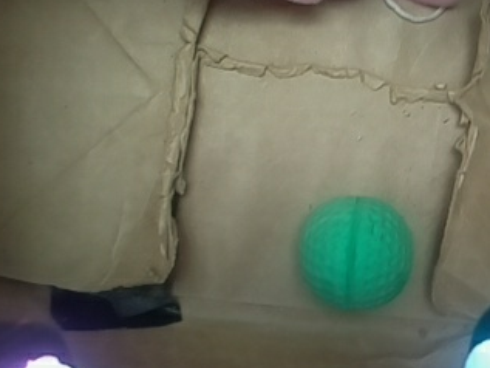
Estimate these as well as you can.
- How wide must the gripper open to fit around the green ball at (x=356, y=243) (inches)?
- I'd say 1.5 in.
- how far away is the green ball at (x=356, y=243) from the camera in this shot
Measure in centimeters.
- About 16.7 cm.
